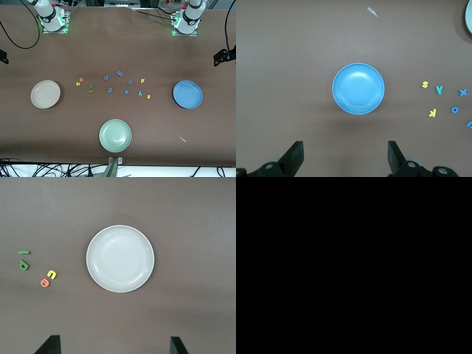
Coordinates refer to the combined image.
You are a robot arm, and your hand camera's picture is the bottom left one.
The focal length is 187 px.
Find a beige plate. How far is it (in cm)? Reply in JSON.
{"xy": [120, 258], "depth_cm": 56.6}
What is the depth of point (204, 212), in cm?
54.2
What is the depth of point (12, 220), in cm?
55.5
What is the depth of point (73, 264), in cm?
57.7
